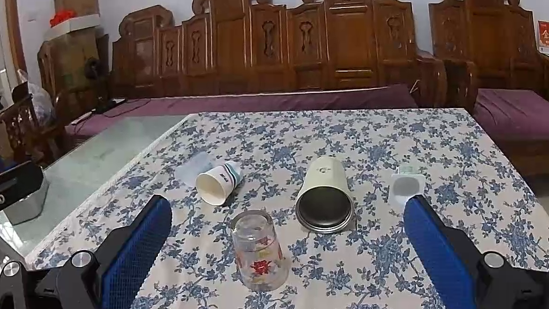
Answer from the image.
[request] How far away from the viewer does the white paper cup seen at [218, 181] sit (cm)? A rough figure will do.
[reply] about 52 cm
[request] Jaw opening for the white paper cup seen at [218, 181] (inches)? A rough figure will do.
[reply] about 4 in
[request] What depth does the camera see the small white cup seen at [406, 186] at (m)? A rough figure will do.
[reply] about 0.46 m
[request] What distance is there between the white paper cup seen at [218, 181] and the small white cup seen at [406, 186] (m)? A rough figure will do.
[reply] about 0.34 m
